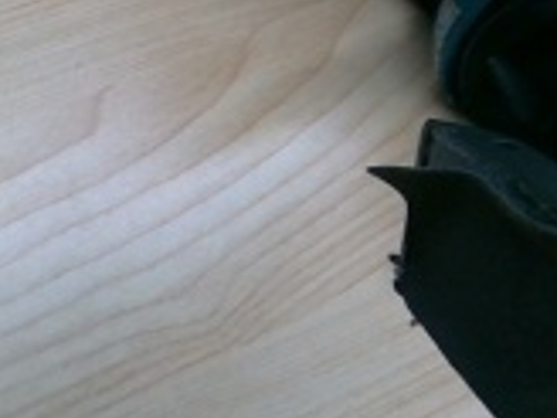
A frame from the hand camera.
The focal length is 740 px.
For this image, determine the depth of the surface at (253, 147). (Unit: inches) 8.5in
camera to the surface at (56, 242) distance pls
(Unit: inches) 7.3in
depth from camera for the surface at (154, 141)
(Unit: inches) 8.2in
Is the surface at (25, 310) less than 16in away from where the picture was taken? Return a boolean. true
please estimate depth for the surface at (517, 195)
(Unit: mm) 92mm
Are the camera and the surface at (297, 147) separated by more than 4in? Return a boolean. true
